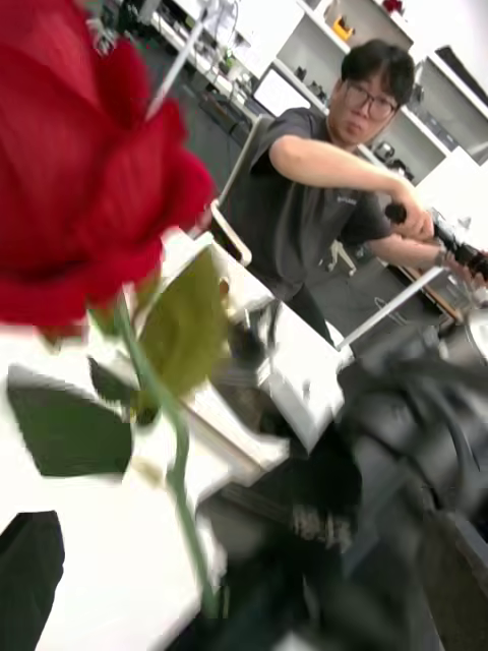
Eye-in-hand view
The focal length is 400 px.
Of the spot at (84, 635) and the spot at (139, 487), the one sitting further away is the spot at (139, 487).
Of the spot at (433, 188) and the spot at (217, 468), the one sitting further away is the spot at (433, 188).
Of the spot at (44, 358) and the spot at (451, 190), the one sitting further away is the spot at (451, 190).
